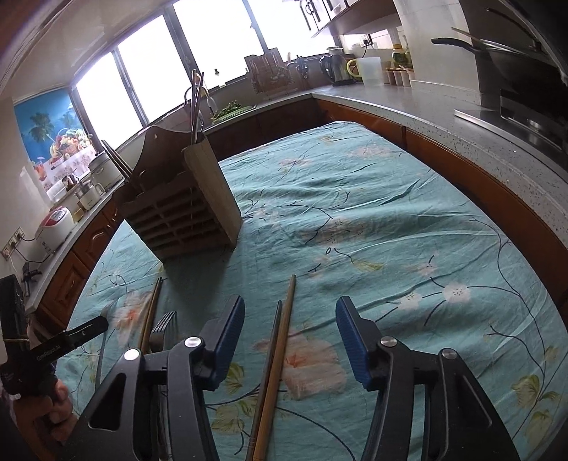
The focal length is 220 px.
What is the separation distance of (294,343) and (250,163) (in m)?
0.431

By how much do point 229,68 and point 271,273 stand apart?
1937 millimetres

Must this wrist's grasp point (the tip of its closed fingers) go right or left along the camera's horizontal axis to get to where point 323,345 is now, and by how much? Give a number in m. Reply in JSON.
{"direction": "right", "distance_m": 0.025}

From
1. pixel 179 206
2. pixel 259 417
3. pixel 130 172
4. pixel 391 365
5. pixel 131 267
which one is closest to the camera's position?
pixel 391 365

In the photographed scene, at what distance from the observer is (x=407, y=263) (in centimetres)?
17.7

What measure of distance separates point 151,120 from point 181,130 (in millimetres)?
483

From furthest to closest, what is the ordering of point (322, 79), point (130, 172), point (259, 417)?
1. point (322, 79)
2. point (130, 172)
3. point (259, 417)

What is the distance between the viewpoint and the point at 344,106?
0.663 meters

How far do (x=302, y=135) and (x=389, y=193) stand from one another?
37.3 cm

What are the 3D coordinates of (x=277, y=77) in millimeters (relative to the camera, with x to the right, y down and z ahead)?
(-74, -1174, 1216)

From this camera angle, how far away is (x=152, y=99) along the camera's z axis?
1.420 meters

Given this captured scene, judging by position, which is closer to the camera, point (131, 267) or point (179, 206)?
point (179, 206)

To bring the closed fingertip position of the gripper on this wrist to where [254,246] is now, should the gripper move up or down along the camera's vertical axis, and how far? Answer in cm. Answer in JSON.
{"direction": "up", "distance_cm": 3.3}

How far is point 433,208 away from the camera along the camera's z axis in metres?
0.203

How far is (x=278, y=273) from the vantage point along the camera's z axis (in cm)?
21.9

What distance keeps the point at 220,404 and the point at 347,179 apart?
312 millimetres

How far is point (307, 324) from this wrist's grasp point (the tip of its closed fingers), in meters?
0.051

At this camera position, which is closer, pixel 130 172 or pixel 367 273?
pixel 367 273

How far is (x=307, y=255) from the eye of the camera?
22.3cm

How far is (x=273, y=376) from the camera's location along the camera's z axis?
14.3cm

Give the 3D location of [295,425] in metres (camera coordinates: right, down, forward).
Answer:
(0.005, 0.124, 0.111)

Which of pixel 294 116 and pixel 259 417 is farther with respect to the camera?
pixel 294 116

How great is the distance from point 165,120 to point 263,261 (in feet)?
6.192

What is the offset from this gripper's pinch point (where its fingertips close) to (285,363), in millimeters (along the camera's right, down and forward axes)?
(-3, 55, 20)

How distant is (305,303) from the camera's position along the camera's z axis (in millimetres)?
184

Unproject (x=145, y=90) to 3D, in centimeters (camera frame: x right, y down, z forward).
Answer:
(-134.0, -143.2, 133.9)

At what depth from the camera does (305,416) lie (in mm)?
114
